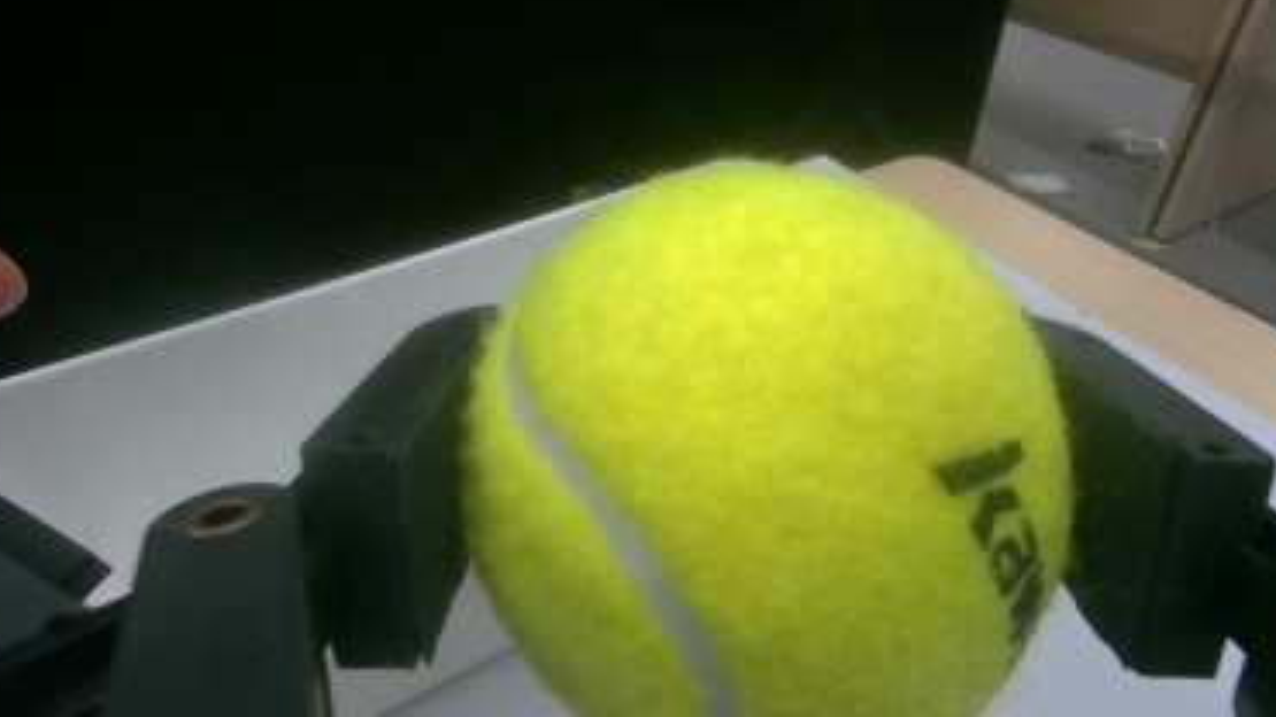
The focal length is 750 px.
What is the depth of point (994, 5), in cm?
122.3
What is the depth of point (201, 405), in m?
0.229
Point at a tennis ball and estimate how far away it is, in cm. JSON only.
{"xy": [770, 487], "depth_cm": 6.2}
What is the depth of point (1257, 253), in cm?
157.7
